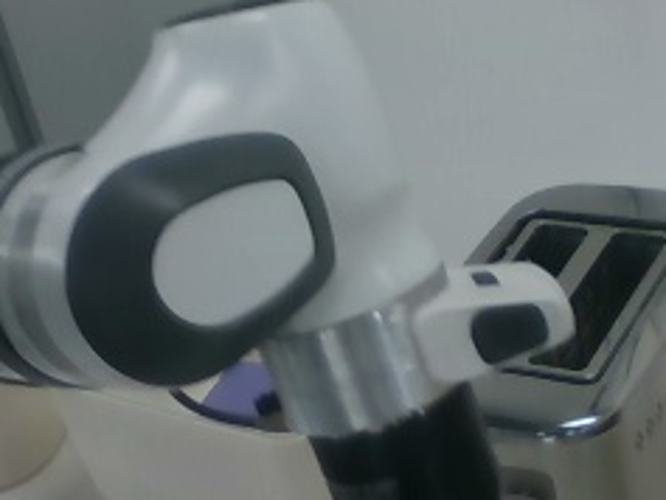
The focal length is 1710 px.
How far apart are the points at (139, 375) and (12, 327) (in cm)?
6.3
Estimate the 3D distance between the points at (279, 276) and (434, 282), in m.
0.090
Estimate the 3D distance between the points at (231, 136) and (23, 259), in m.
0.091
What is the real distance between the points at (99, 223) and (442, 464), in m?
0.191
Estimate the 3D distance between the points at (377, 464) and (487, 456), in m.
0.052
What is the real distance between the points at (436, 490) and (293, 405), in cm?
7.0
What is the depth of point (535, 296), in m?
0.701
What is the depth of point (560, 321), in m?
0.705
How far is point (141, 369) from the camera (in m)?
0.628
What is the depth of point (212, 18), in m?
0.664
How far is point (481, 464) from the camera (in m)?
0.727
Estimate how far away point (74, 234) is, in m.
0.617
